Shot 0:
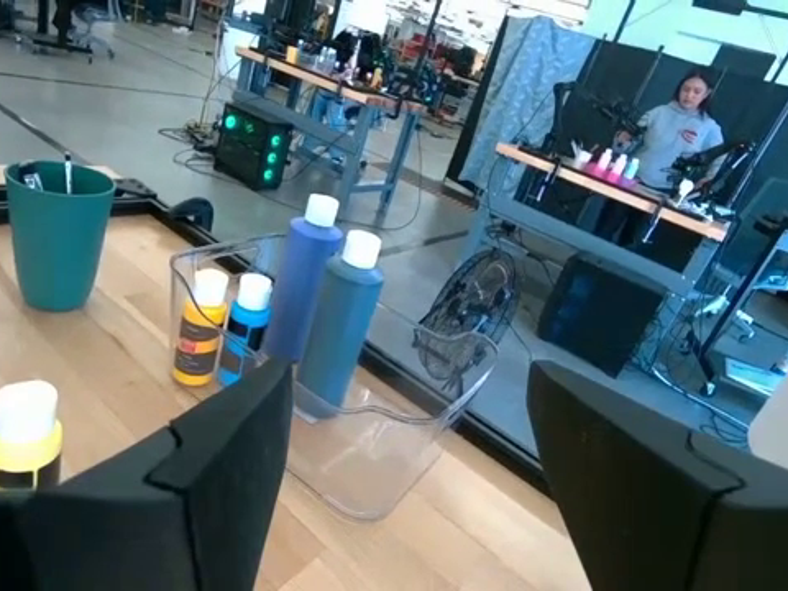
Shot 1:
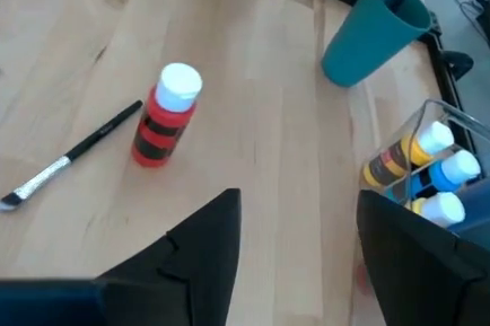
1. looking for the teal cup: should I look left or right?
right
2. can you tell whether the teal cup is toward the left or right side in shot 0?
left
